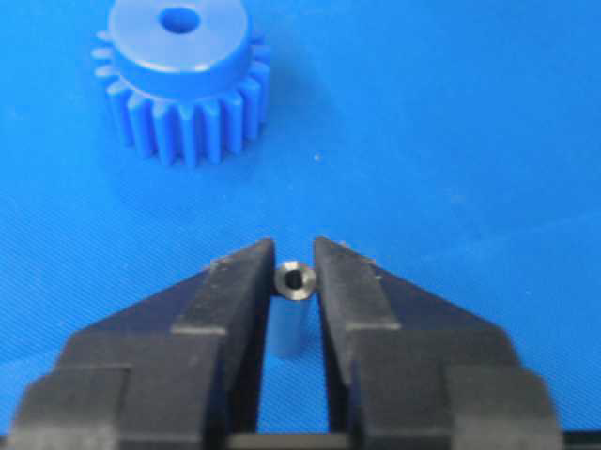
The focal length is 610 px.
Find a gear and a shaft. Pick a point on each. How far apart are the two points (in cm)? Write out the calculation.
Gear: pixel (178, 80), depth ~ 20.3 cm
Shaft: pixel (294, 280), depth ~ 15.6 cm
Offset in the image plane ~ 7.4 cm
Depth offset = 20.3 - 15.6 = 4.7 cm
Total distance = sqrt(offset in the image plane**2 + depth offset**2) = sqrt(7.4**2 + 4.7**2) = 8.8 cm
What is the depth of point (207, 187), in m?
0.23
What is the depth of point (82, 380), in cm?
7.2
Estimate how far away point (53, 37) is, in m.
0.26
